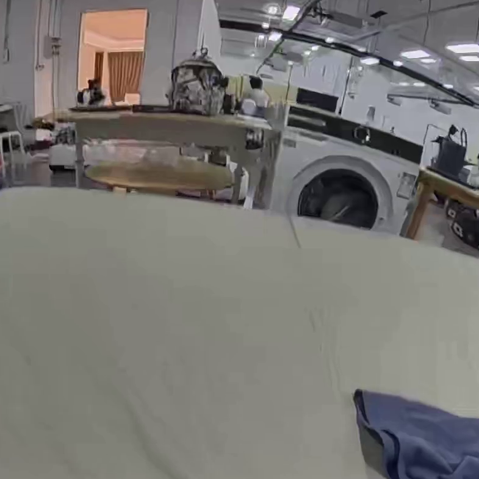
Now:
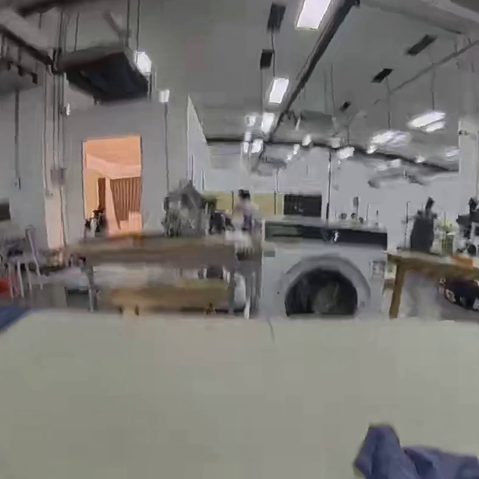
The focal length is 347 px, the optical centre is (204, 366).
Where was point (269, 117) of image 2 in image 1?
[293, 10]
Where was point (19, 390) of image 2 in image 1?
out of view
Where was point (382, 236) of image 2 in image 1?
[417, 149]
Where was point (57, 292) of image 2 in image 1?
[41, 171]
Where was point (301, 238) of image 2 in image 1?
[326, 132]
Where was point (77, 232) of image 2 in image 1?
[68, 104]
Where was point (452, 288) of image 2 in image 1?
[461, 222]
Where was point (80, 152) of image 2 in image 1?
[78, 24]
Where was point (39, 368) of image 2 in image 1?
[3, 259]
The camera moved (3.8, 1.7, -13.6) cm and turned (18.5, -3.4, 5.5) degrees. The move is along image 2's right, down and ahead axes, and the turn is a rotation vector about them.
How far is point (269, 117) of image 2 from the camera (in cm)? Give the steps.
Same point in image 1: (293, 10)
Lens distortion: too large to triangulate
Depth by eye ≈ 663.6 cm
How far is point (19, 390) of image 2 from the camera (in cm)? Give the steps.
Same point in image 1: out of view, so can't triangulate
Depth by eye ≈ 57.1 cm
